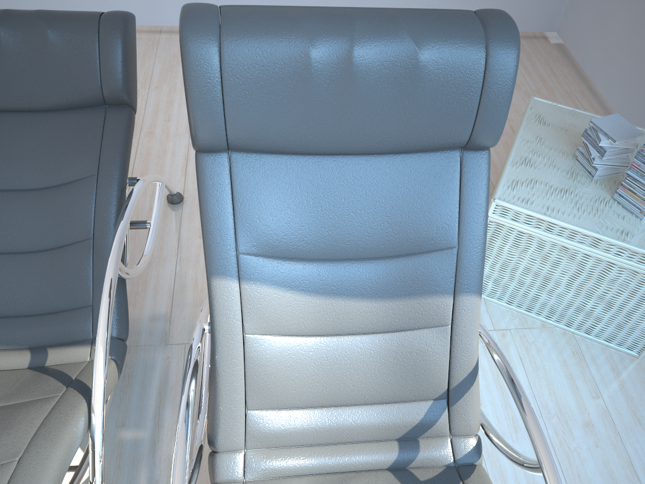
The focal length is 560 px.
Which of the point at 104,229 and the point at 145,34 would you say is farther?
the point at 145,34

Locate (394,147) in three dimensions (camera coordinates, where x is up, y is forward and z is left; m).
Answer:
(0.23, 1.33, -0.17)

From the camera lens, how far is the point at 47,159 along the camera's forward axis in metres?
1.75

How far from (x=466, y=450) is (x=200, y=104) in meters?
1.07

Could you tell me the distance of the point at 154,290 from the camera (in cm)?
221

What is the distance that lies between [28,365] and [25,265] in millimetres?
304

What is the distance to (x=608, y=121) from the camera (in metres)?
2.00

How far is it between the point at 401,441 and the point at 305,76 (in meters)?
0.95

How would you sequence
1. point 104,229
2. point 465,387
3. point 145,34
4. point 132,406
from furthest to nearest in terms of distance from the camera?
point 145,34
point 132,406
point 104,229
point 465,387

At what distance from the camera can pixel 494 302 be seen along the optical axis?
2273 millimetres

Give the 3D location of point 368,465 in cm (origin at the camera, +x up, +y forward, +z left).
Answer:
(-57, 144, -12)

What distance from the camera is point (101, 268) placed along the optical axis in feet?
5.48

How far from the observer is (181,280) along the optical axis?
2252mm

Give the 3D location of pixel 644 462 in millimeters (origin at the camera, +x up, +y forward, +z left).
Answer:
(-738, 1872, -1079)

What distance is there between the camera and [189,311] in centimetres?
216

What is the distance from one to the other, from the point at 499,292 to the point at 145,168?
5.63 ft

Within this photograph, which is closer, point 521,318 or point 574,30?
point 521,318

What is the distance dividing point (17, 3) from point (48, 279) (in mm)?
2471

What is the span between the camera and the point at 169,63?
331cm

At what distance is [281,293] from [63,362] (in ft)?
2.37

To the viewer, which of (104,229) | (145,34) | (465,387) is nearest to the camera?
(465,387)

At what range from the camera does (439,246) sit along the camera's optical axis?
4.50ft

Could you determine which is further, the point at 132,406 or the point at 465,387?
the point at 132,406
